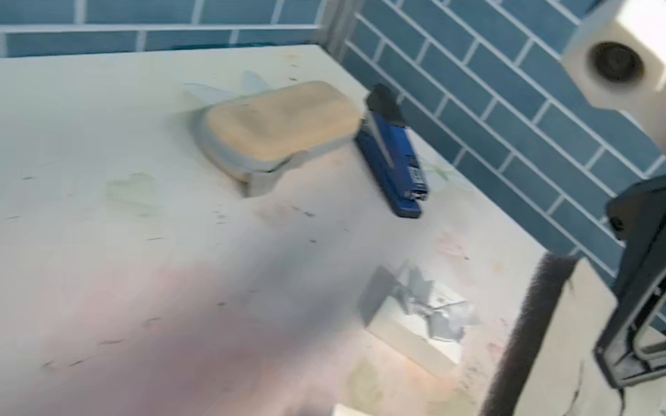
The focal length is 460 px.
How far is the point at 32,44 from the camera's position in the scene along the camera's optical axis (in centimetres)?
48.0

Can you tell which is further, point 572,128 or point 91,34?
point 572,128

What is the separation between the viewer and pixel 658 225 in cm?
15.8

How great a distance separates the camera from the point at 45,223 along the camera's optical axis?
1.099 ft

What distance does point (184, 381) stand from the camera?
28.6 cm

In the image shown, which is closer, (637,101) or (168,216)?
(637,101)

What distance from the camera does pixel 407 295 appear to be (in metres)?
0.375

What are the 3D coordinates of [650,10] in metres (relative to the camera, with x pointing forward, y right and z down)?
(0.146, 0.106, -0.061)

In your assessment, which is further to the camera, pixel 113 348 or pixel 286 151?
pixel 286 151

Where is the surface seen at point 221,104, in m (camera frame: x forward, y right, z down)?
(0.433, -0.088, -0.077)

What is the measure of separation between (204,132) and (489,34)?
0.407 meters

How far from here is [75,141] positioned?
39.4cm

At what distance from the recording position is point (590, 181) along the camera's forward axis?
58.5cm

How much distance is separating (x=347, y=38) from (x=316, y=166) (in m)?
0.331

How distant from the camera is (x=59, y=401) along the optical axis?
25.9cm

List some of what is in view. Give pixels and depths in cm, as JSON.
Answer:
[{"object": "tan case", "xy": [276, 128], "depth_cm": 43.1}]

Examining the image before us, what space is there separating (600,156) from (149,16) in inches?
21.31

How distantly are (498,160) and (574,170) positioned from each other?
110 millimetres
